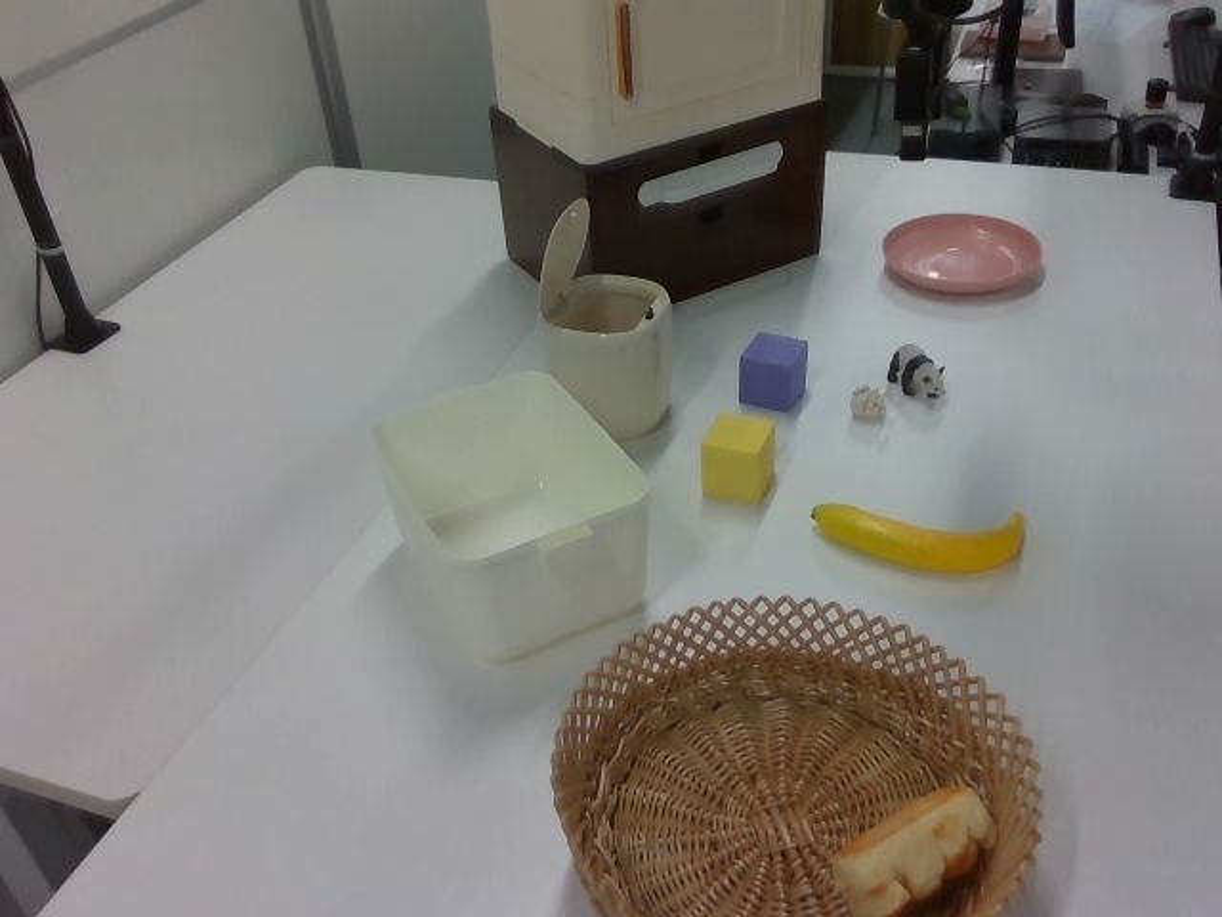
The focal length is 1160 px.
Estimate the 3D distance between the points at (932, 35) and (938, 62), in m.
0.026
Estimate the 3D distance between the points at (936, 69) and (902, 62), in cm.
4.7
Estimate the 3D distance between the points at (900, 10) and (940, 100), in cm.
13.4
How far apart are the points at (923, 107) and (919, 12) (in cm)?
7.6
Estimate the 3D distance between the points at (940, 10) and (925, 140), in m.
0.106
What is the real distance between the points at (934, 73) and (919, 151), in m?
0.064
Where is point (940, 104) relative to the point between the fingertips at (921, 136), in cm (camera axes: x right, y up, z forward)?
2.3, 3.5, 2.0
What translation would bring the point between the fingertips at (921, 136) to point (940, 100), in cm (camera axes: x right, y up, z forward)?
2.2, 3.8, 1.7
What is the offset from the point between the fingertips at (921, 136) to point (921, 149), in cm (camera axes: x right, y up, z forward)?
-1.2, -2.4, -4.4
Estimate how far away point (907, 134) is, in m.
0.998
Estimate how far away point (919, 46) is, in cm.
95.5
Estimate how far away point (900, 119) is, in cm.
97.4
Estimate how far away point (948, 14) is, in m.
0.951
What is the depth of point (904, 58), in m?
0.948
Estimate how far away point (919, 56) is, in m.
0.943
